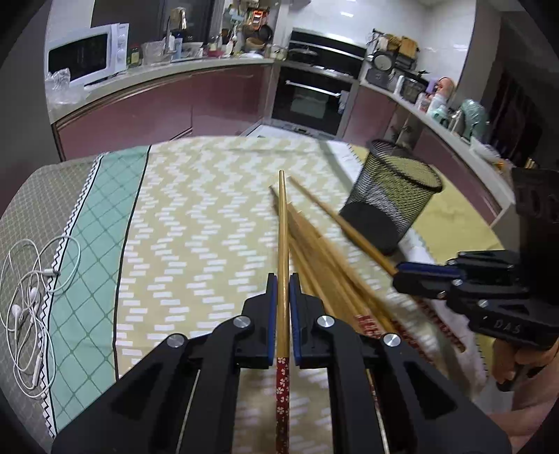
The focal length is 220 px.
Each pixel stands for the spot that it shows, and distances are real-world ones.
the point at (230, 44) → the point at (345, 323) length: 2.45 m
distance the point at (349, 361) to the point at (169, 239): 0.18 m
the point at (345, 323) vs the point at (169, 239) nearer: the point at (345, 323)
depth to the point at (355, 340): 0.07 m
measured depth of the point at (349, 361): 0.06 m
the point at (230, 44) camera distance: 1.55 m
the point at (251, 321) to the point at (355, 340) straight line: 0.04 m
